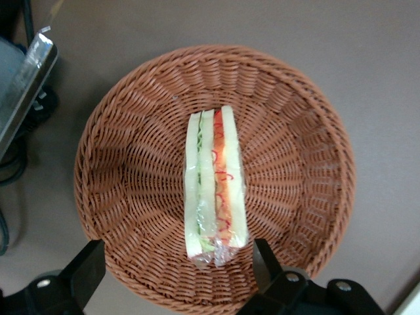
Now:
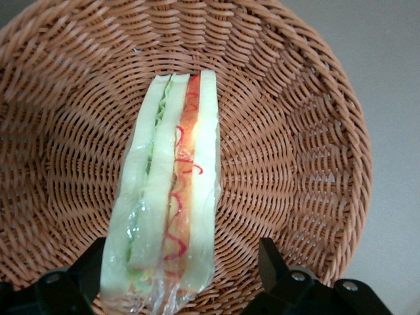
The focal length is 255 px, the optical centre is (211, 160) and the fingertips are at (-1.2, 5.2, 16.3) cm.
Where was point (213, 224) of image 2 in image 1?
[245, 211]
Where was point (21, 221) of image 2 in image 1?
[117, 224]
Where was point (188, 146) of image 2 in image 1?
[221, 163]
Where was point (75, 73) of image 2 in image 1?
[137, 121]
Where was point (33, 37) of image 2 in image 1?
[114, 107]
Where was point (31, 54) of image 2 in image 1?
[113, 117]
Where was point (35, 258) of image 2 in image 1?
[129, 247]
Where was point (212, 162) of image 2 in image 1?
[238, 171]
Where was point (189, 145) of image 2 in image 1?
[222, 162]
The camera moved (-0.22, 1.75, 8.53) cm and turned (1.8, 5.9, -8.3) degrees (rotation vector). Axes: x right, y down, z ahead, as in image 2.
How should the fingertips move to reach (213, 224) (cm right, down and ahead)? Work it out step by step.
Match in image 1: (245, 211)
Lens distortion: small
Without the rotation = (245, 211) rotated by (-1.8, -5.9, 8.3) degrees = (211, 221)
Shift in y = 221 - 224 = -3 px, too small to triangulate
Depth ~ 12.8 cm
Right of the camera = (x - centre x) * depth / focal length = (213 - 211) * 12.8 / 255 = 0.1 cm
Down from the camera = (y - centre y) * depth / focal length = (224 - 160) * 12.8 / 255 = 3.2 cm
From the fingertips = (right, down, depth) - fingertips = (0.1, 3.2, 12.8) - (-1.2, 5.2, 16.3) = (1.3, -2.0, -3.5) cm
Between the fingers? no
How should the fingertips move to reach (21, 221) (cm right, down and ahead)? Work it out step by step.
Match in image 1: (117, 224)
Lens distortion: small
Without the rotation = (117, 224) rotated by (-1.8, -5.9, 8.3) degrees = (76, 219)
Shift in x = 76 - 21 = 55 px
Pixels from centre = 76 - 211 = -135 px
Depth = (focal length * move right - pixels from centre * move ahead) / shift = (255 * (-0.22) - (-135) * 8.53) / 55 = (-56.1 - (-1151.55)) / 55 = 1095.45 / 55 = 19.9 cm
Right of the camera ~ -15.0 cm
Down from the camera ~ 4.7 cm
From the fingertips = (right, down, depth) - fingertips = (-15.0, 4.7, 19.9) - (-1.2, 5.2, 16.3) = (-13.8, -0.5, 3.6) cm
Between the fingers? no
